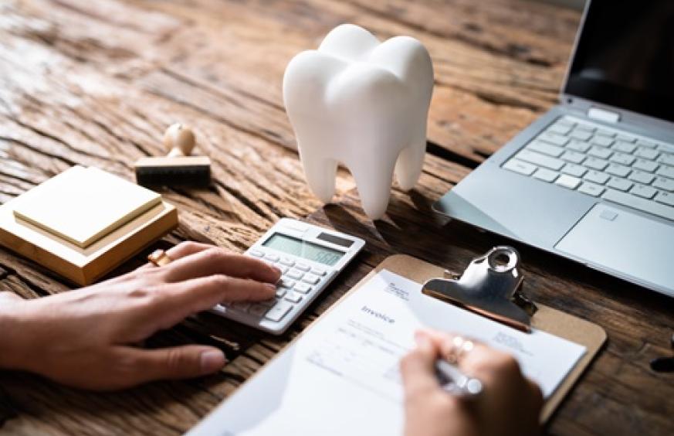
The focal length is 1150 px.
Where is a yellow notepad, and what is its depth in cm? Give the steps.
Position in the image: (85, 204)
Edges: (14, 210), (160, 198)
Apparent span = sqrt((160 - 14)**2 + (210 - 198)**2) = 146 px
Real span ~ 11.8 cm
Depth = focal length * real span / apparent span = 1150 * 11.8 / 146 = 92.9 cm
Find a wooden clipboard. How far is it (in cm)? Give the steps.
Position in the image: (539, 321)
Edges: (377, 266), (592, 356)
Apparent span = sqrt((592 - 377)**2 + (356 - 266)**2) = 233 px
Real span ~ 17.2 cm
Depth = focal length * real span / apparent span = 1150 * 17.2 / 233 = 84.9 cm
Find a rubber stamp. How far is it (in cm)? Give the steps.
Position in the image: (175, 162)
Edges: (136, 177), (206, 156)
Apparent span = sqrt((206 - 136)**2 + (177 - 156)**2) = 73 px
Real span ~ 6.6 cm
Depth = focal length * real span / apparent span = 1150 * 6.6 / 73 = 104.0 cm
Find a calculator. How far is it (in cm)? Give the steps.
Position in the image: (297, 270)
Edges: (243, 323), (334, 232)
Apparent span = sqrt((334 - 243)**2 + (323 - 232)**2) = 129 px
Real span ~ 10.0 cm
Depth = focal length * real span / apparent span = 1150 * 10.0 / 129 = 89.1 cm
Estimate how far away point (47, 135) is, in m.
1.114
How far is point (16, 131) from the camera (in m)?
1.121
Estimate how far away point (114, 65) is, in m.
1.283
